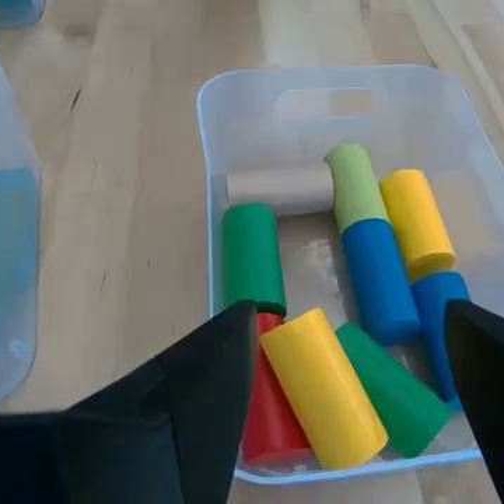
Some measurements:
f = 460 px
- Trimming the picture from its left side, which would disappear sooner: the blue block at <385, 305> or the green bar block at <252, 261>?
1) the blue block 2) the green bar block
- 2
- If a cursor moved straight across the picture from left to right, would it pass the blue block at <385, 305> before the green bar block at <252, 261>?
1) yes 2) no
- 2
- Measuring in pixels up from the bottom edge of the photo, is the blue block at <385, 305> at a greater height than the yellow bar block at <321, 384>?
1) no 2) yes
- 2
